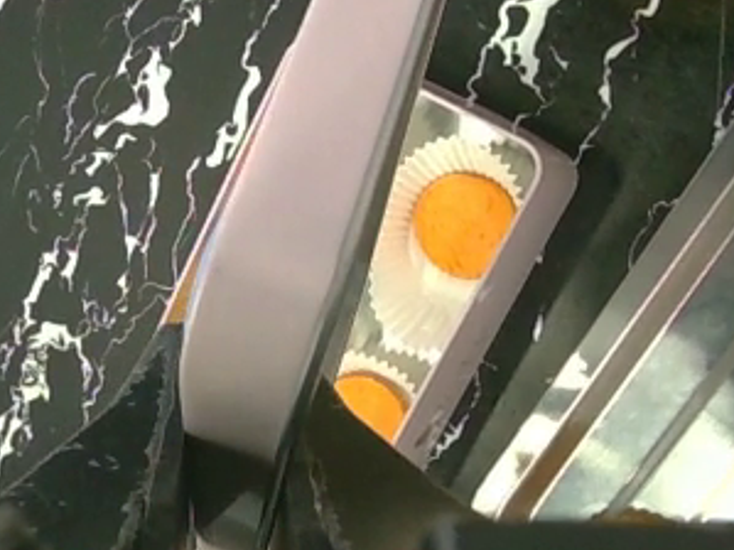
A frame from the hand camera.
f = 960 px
Between point (462, 290) and point (25, 141), the one more in the foreground is point (462, 290).
By my estimate, point (386, 433) is 40.5 centimeters from the camera.
Seen from the camera, point (511, 381) lies at a depth of 39.5 centimeters.
distance from point (452, 214) to point (700, 209) is roughly 9.0 centimeters
